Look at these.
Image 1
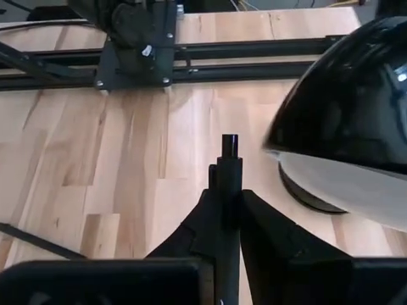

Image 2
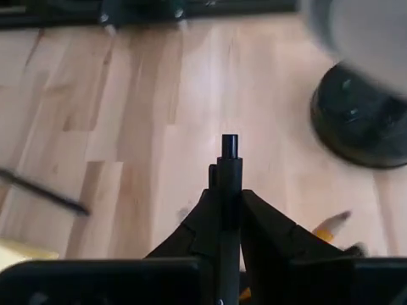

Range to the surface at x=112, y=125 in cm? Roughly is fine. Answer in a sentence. The camera is 34 centimeters from the surface at x=112, y=125.
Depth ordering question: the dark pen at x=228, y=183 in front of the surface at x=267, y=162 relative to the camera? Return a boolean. true
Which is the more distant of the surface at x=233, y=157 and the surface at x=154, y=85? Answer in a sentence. It's the surface at x=154, y=85.
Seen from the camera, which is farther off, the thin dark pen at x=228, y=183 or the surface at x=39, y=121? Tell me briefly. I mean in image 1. Looks like the surface at x=39, y=121.
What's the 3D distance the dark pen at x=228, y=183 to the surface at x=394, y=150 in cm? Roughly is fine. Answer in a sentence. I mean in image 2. I'd say 24 centimeters.
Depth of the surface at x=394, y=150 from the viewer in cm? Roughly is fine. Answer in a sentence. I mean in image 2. I'd estimate 27 centimeters.
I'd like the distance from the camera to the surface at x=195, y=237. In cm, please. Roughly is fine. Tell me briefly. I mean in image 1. Close to 7 centimeters.
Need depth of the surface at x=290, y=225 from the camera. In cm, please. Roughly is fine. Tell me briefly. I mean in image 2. 7 centimeters from the camera.
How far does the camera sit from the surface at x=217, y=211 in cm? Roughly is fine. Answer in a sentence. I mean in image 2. I'd say 8 centimeters.
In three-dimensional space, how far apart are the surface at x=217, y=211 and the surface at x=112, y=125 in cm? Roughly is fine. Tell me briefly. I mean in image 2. Somewhere around 28 centimeters.
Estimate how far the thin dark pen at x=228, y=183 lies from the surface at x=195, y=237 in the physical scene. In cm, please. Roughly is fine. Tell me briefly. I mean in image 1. Just about 4 centimeters.
